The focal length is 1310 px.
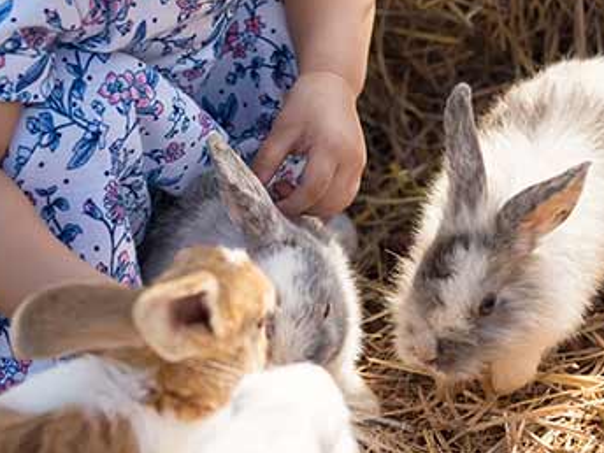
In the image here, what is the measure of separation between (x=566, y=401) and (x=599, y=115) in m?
0.67

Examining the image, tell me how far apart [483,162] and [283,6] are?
58 cm

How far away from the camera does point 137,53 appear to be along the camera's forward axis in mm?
2602

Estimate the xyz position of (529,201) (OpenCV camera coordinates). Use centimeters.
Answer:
(44, -5, 252)

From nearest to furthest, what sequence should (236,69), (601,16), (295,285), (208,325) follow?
(208,325)
(295,285)
(236,69)
(601,16)

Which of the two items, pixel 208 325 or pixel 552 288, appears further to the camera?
pixel 552 288

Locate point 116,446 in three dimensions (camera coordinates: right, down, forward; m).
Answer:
(-0.25, 0.30, 1.76)

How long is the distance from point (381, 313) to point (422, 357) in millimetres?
378

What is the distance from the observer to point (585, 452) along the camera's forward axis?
2522mm

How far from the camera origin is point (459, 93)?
2568 millimetres

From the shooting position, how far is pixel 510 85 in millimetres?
3419

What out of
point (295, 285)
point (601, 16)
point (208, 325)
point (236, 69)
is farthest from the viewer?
point (601, 16)

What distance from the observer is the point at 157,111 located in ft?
8.35

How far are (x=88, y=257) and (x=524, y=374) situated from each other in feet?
3.01

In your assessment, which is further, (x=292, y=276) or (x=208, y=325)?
(x=292, y=276)

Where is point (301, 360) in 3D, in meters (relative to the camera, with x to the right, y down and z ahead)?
(0.00, 0.23, 2.28)

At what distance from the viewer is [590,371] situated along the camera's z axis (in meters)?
2.79

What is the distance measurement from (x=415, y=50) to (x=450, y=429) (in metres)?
1.17

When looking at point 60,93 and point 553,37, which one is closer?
point 60,93

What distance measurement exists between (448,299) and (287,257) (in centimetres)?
34

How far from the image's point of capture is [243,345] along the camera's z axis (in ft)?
5.86

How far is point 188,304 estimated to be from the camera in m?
1.67

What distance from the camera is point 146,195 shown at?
105 inches
